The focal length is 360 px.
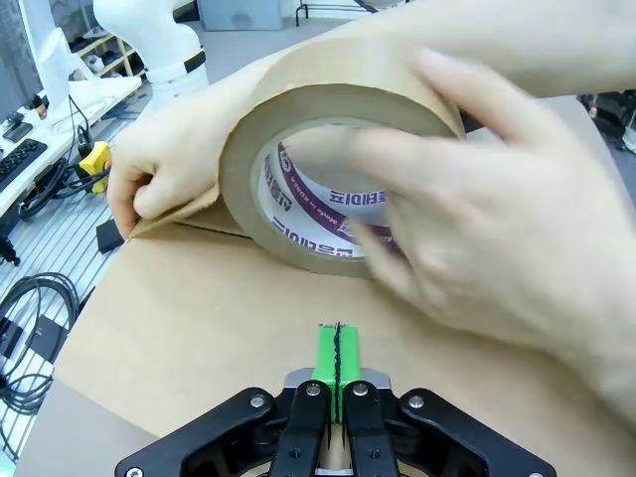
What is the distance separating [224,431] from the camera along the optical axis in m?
0.09

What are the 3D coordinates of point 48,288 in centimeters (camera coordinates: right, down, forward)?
(-46.1, 7.0, 49.1)

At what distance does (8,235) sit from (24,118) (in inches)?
20.47

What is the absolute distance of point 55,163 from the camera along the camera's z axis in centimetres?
64.7

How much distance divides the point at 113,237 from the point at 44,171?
1.061ft

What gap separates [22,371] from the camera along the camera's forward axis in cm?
39.5

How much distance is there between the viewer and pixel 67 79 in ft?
2.04

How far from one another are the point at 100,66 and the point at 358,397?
3004 mm

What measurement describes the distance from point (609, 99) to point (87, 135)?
2991 mm

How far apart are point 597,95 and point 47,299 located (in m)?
3.08

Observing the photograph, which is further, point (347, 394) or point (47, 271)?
point (47, 271)

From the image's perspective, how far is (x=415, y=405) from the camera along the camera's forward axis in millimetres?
97

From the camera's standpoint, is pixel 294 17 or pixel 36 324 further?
pixel 294 17

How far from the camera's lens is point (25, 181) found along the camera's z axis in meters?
0.60

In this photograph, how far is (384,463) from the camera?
0.248ft

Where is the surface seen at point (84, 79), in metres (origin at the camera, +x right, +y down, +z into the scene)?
(-0.740, -0.531, 0.886)

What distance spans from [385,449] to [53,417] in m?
0.31

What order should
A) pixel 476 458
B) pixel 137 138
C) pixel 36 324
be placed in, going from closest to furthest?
1. pixel 476 458
2. pixel 137 138
3. pixel 36 324

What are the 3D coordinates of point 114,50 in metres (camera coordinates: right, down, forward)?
(-1.703, -1.651, 2.357)

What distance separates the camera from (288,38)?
10.010ft

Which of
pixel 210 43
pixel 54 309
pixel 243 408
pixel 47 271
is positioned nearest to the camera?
pixel 243 408

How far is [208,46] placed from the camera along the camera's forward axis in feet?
10.15

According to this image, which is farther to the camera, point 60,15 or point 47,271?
point 60,15
